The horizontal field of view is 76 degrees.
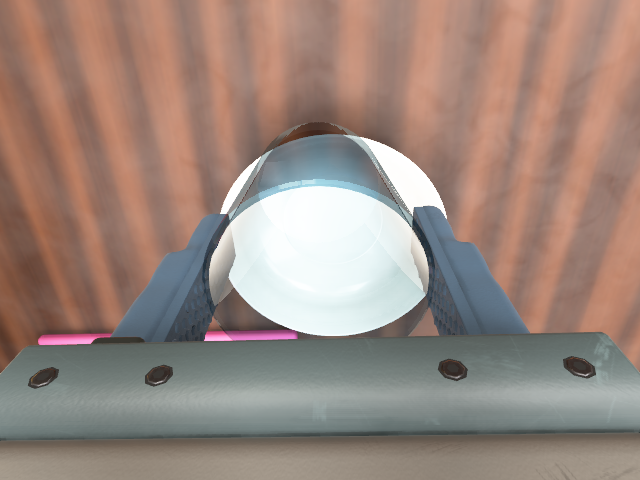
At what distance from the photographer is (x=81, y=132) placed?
0.34 m

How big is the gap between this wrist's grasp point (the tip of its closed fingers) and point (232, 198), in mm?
162

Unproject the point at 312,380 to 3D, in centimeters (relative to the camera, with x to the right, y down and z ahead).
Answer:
(-0.1, 2.3, 6.9)

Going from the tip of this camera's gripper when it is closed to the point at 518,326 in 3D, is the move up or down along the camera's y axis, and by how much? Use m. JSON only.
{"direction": "down", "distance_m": 0.023}

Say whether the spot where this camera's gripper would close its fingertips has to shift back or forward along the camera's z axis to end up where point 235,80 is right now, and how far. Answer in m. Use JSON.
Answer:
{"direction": "forward", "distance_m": 0.153}

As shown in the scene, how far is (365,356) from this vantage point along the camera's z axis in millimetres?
73

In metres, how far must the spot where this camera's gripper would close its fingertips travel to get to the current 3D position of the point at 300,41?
0.20

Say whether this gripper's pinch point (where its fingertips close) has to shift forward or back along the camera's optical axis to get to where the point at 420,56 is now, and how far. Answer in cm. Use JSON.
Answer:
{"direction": "forward", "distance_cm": 14.1}

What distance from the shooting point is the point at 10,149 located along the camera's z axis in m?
0.35

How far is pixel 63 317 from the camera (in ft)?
1.43

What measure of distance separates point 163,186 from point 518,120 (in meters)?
0.30

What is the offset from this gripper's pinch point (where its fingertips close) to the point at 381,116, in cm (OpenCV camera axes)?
(4.8, -9.5, 16.3)

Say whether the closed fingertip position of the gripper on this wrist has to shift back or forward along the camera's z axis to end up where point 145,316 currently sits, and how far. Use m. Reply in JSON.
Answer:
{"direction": "back", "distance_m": 0.059}

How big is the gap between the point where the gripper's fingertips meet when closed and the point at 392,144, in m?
0.20

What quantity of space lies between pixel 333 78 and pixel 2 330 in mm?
440

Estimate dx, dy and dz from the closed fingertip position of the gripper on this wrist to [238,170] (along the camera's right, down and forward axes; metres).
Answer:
(-0.070, -0.056, 0.187)

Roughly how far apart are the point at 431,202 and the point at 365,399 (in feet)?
0.87

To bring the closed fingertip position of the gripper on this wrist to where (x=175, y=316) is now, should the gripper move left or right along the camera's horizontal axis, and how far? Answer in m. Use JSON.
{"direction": "left", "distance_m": 0.038}

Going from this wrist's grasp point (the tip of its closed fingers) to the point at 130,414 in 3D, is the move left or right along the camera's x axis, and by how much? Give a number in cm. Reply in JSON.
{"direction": "left", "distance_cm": 3.0}

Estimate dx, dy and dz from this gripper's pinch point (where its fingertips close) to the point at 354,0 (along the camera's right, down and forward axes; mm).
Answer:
(24, -166, 125)
